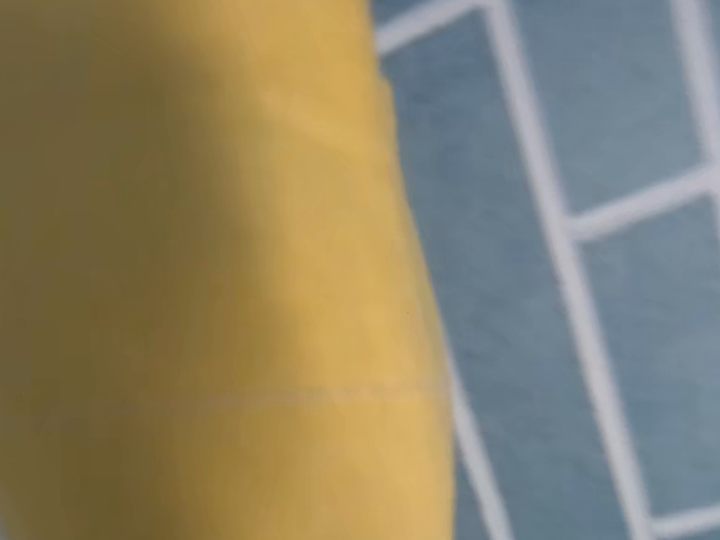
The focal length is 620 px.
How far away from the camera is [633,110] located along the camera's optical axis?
0.601 feet

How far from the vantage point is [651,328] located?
194 mm

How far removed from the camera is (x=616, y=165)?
186 millimetres

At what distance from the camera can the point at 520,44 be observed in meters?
0.181

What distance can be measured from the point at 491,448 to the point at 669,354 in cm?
6.1

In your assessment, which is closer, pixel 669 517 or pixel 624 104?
pixel 624 104

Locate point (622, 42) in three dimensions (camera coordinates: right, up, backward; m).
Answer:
(0.069, 0.055, -0.180)

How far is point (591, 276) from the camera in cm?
19.2

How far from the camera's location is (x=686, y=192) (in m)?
0.188

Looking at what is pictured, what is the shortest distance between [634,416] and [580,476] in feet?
0.084

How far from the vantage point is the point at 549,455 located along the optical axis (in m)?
0.206

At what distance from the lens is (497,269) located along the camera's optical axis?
0.194 m

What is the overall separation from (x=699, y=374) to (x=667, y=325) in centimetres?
1.9

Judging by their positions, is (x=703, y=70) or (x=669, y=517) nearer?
(x=703, y=70)

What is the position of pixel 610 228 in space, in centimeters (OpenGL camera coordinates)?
(7.2, 1.0, -18.9)

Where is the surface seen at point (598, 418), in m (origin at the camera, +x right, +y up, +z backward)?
(0.075, -0.046, -0.201)

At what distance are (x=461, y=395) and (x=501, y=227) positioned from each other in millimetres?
52

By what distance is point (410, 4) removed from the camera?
7.18 inches

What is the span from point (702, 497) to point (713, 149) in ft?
0.338

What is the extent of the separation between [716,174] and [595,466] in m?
0.090
